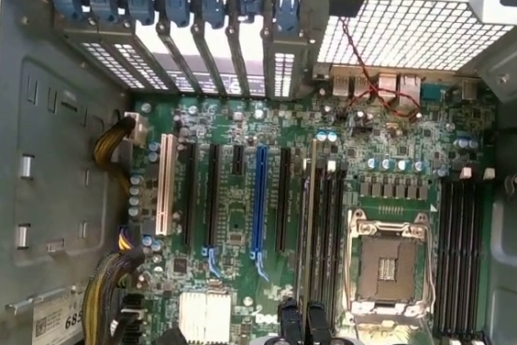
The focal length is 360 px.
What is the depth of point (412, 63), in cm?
27.2
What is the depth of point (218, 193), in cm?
31.4
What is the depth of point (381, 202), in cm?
31.7
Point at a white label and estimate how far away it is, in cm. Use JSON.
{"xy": [56, 317], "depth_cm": 23.4}
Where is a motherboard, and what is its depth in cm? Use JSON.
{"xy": [264, 204], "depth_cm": 31.5}
